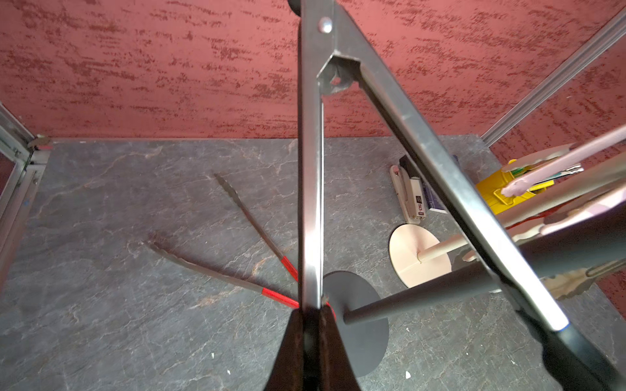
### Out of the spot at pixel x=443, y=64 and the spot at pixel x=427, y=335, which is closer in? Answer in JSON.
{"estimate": "spot at pixel x=427, y=335"}

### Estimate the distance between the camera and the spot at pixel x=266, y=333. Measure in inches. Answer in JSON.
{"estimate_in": 12.6}

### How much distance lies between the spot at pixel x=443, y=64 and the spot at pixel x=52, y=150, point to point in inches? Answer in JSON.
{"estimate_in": 30.0}

